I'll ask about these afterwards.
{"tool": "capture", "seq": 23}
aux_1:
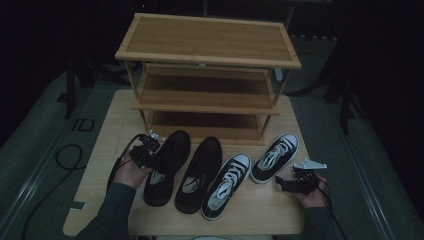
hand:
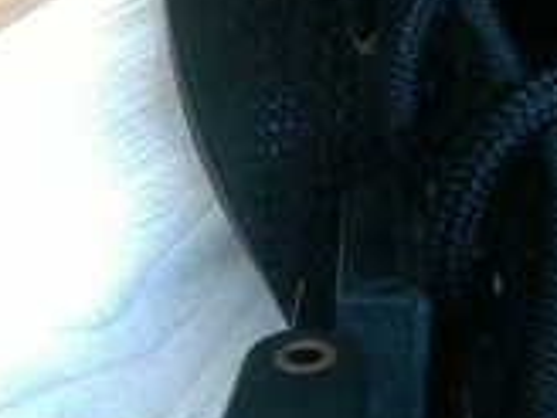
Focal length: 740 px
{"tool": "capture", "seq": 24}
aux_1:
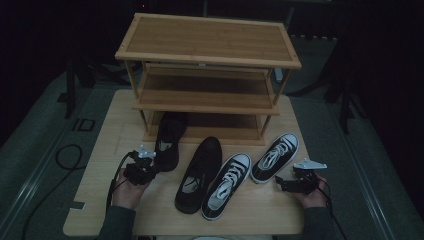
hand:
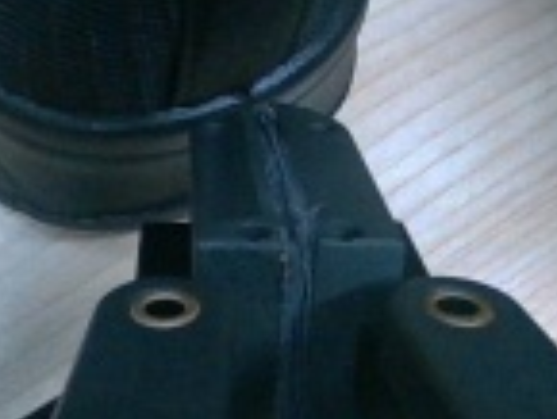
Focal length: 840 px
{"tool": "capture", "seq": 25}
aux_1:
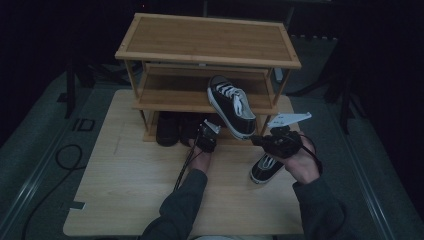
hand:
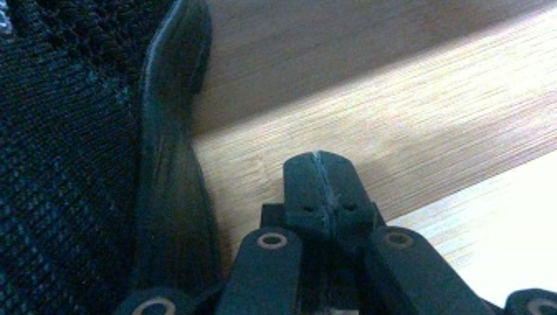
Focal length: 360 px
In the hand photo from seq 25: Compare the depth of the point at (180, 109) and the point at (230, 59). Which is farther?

point at (230, 59)

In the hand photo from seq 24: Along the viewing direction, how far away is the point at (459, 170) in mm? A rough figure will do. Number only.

168

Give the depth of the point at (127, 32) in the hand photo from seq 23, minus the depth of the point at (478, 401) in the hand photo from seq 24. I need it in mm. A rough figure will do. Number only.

121

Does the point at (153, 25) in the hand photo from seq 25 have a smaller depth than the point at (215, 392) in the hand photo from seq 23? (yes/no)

yes

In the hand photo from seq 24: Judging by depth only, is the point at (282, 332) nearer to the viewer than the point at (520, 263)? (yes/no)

yes

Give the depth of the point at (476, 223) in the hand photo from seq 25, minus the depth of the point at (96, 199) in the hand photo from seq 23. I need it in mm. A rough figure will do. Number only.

-76

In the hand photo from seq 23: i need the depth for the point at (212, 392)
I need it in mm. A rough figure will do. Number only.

170

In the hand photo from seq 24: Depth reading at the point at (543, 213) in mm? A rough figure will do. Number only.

168

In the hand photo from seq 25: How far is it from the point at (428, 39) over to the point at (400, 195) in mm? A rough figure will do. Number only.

77

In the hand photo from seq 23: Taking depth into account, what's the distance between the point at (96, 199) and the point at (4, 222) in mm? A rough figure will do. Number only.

22

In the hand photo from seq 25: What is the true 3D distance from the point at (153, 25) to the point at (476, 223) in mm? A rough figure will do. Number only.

114

